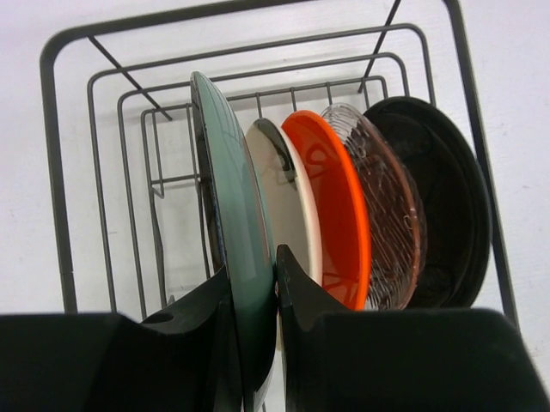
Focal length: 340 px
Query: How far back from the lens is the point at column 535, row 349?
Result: 29.0 cm
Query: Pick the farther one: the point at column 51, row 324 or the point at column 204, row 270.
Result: The point at column 204, row 270
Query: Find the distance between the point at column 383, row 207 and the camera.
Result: 18.6 cm
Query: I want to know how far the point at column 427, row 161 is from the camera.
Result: 19.0 cm
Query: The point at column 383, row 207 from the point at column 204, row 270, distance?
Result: 17.9 cm
